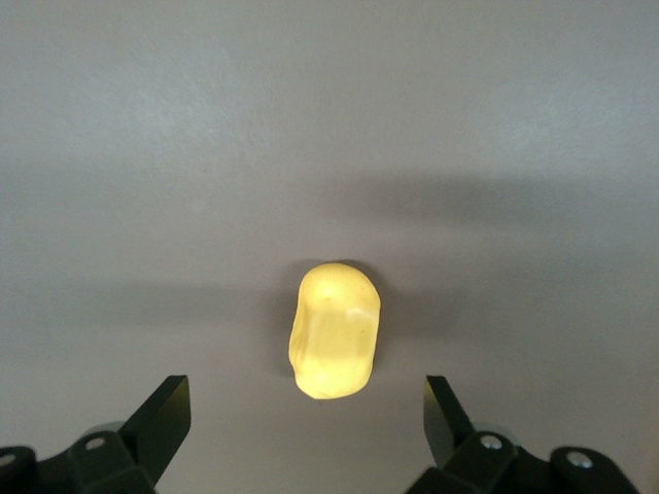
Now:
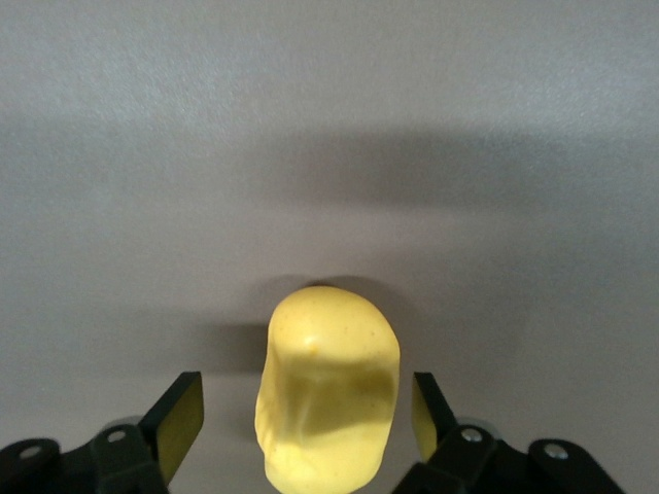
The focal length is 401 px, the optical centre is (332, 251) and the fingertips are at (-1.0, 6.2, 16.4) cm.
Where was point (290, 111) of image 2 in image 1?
[315, 158]
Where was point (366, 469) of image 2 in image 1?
[359, 374]
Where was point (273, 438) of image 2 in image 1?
[302, 354]
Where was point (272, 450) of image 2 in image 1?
[301, 360]
